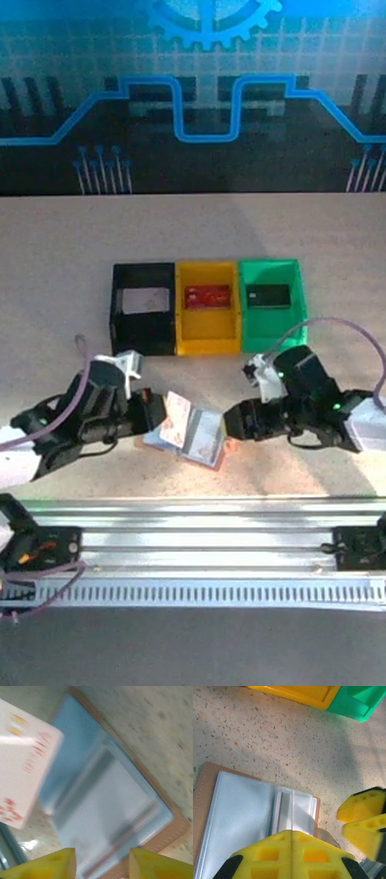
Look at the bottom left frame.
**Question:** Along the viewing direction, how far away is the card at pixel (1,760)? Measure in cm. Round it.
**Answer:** 13

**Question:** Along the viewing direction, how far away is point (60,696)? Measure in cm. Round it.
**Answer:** 20

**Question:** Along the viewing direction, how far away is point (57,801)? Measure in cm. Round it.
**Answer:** 17

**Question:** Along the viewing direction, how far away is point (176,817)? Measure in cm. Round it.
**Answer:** 11

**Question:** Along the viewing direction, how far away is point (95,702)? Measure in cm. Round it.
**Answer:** 16

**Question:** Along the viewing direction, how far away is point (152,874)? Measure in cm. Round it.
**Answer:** 7

